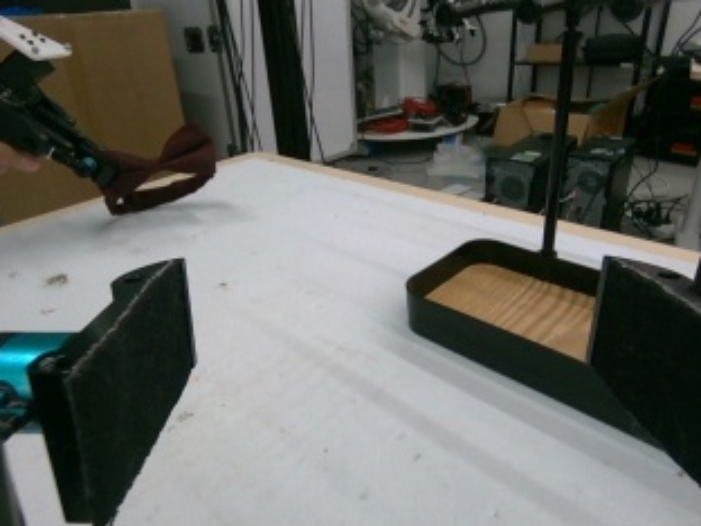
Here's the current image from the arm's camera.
dist point (167, 470) to the tray at (493, 333) (centimetres):
18.3
the tray at (493, 333) or point (19, 356) in front:
point (19, 356)
closer to viewer point (277, 142) vs point (423, 221):
point (423, 221)
which nearer point (167, 470) or point (515, 295):
point (167, 470)
